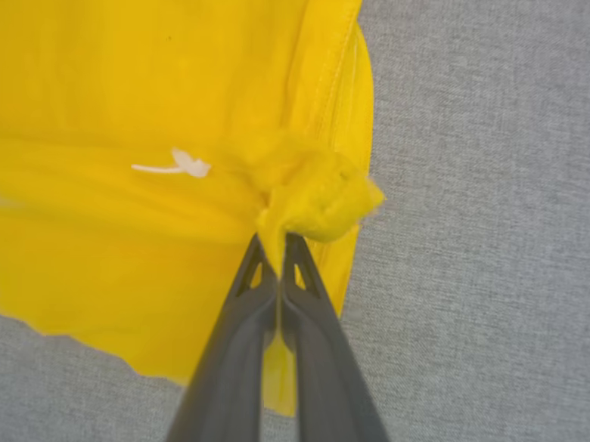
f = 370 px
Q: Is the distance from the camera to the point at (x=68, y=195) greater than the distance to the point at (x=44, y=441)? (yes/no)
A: No.
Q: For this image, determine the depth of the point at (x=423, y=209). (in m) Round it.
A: Roughly 0.15 meters.
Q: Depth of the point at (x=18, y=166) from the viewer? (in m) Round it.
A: Roughly 0.14 meters.
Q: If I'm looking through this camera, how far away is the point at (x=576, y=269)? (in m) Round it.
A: Roughly 0.15 meters.
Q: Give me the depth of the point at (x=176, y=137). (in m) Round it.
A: Roughly 0.15 meters.
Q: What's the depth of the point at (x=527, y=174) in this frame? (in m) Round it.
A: Roughly 0.15 meters.
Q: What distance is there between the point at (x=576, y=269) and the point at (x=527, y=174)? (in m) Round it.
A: Roughly 0.04 meters.
